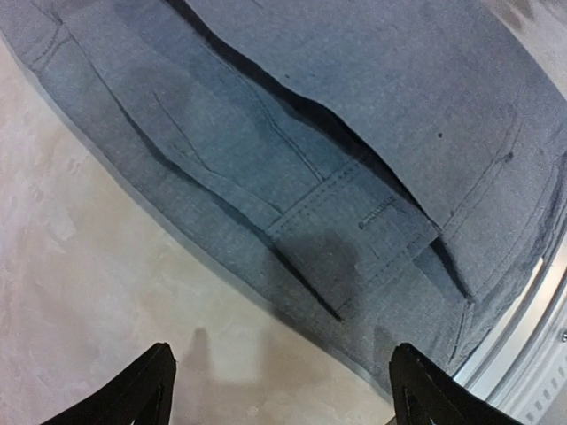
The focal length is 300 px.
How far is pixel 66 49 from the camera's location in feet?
0.399

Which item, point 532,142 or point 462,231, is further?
point 532,142

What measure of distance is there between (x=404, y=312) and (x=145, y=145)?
150mm

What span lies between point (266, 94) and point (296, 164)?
0.034m

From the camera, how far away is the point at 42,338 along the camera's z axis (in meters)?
0.121

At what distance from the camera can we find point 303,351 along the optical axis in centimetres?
13.2

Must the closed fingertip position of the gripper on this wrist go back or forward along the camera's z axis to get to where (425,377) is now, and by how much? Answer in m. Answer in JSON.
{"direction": "back", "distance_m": 0.025}

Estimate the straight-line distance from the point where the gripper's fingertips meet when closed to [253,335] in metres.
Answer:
0.041

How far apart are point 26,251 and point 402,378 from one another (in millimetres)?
188

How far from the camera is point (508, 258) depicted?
0.134 m

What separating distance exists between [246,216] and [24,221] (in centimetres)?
12.8

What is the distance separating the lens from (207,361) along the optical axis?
12.8 centimetres

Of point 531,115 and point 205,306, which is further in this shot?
point 531,115

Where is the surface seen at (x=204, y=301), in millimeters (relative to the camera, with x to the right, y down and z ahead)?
(-35, 43, 131)

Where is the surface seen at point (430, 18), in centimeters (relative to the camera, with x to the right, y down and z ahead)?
(9.4, -11.9, 14.8)

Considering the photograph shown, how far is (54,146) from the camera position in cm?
13.0

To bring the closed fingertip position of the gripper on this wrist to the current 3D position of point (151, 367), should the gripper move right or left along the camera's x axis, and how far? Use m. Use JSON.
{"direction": "left", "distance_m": 0.039}

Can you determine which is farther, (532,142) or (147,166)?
(532,142)

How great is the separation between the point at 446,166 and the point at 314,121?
0.219 ft

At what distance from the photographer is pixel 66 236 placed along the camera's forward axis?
0.417 ft

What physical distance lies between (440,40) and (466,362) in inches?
7.63

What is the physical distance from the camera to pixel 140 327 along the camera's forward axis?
12.7 centimetres

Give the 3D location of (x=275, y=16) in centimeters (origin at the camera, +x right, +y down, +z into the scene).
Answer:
(-0.3, -8.9, 12.0)

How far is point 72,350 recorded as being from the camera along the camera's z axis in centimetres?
12.2

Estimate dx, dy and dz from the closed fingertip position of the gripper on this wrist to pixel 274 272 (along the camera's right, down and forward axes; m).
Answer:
(-0.003, -0.025, 0.035)
